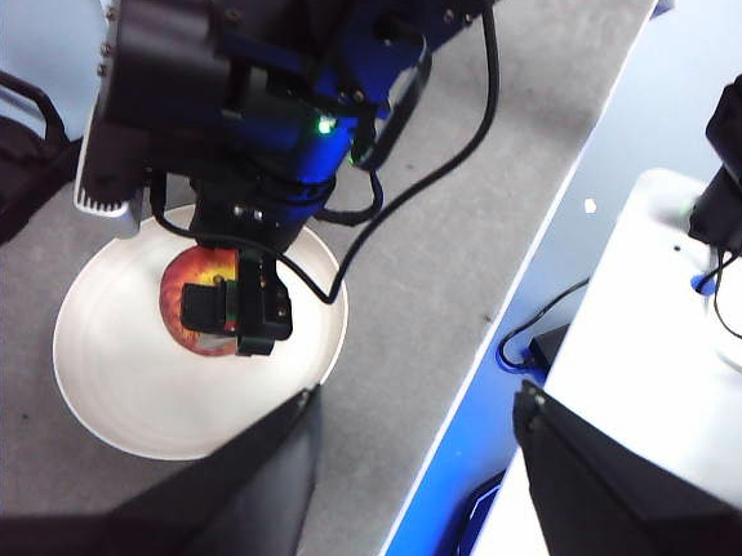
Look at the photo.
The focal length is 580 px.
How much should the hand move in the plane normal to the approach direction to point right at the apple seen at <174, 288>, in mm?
left 151 millimetres and down 58 millimetres

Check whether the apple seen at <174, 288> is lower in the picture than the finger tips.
no

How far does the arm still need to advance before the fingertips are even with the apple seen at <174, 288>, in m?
about 0.223 metres

